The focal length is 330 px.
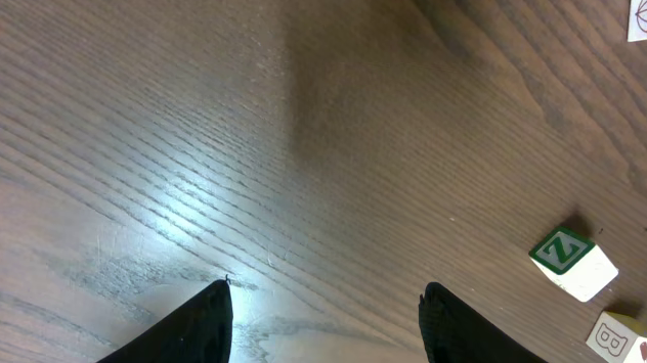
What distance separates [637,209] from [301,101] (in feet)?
0.819

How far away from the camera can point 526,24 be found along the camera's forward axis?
0.189 meters

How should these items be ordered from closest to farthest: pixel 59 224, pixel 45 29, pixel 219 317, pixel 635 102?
pixel 219 317 < pixel 45 29 < pixel 59 224 < pixel 635 102

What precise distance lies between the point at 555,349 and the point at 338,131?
9.67 inches

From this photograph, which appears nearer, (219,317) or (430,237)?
(219,317)

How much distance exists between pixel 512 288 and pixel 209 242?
211mm

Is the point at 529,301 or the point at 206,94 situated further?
the point at 529,301

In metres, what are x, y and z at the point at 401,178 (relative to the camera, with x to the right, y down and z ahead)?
(0.048, -0.002, 0.203)

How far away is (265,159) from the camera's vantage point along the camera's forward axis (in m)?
0.189

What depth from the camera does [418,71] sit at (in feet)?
0.616

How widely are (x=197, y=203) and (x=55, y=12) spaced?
0.373 feet

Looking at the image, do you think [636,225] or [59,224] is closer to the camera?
[59,224]

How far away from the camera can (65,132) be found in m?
0.173

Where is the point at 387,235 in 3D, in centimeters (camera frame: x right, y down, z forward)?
(4.1, 3.5, 21.2)

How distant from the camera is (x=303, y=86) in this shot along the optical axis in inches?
7.16

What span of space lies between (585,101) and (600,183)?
6.0cm

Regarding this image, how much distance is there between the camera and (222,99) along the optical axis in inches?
7.02

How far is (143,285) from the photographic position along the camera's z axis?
19.9 cm

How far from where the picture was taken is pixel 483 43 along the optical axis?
189 millimetres

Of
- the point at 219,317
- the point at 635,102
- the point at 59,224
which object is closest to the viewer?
the point at 219,317

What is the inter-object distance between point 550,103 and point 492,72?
0.149 ft

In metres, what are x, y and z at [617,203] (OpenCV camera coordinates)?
(0.207, 0.016, 0.229)

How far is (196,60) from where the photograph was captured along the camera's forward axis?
0.172m
